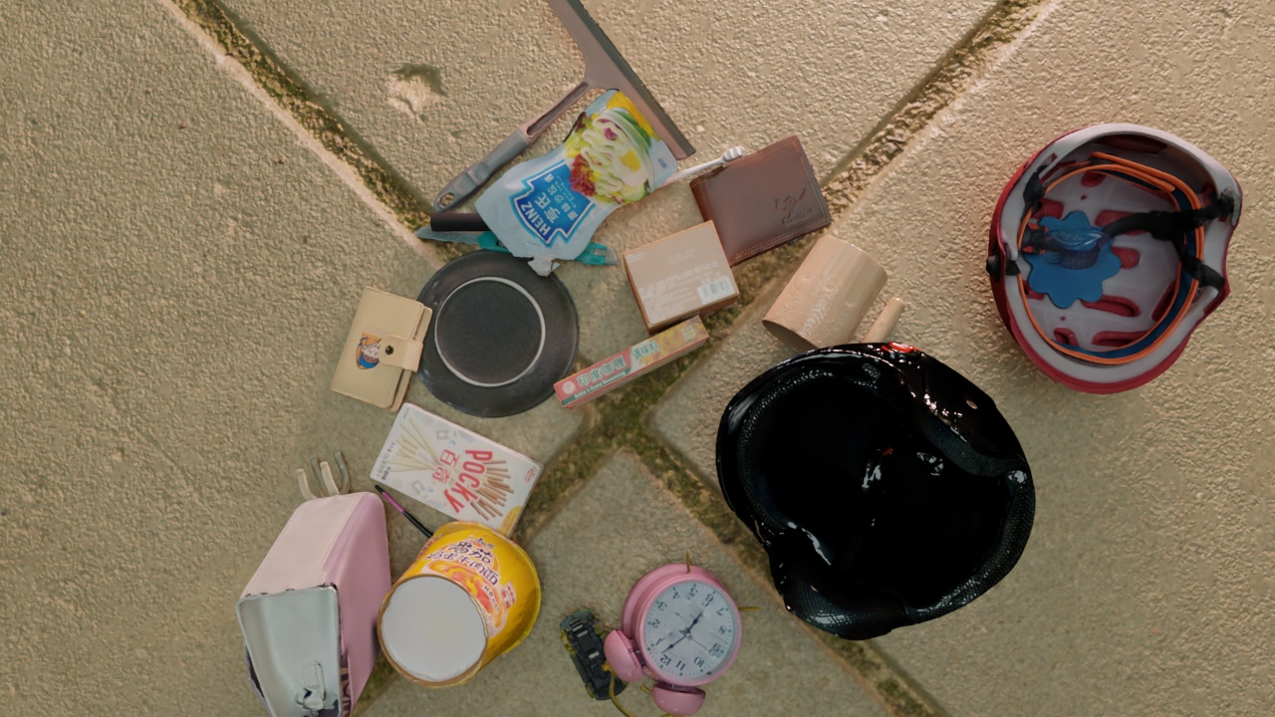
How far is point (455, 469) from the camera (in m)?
0.917
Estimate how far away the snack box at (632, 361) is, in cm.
90.6
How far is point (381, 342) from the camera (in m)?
0.925
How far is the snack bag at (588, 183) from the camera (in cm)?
91.9
